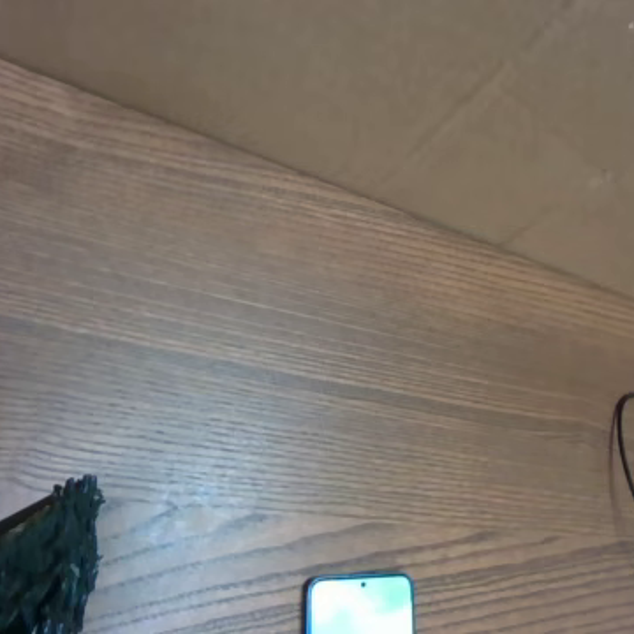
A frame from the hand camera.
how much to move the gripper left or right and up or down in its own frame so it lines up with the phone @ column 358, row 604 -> It's 1.1 centimeters to the left and 24.1 centimeters down.
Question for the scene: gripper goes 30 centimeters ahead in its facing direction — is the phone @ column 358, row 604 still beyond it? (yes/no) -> No.
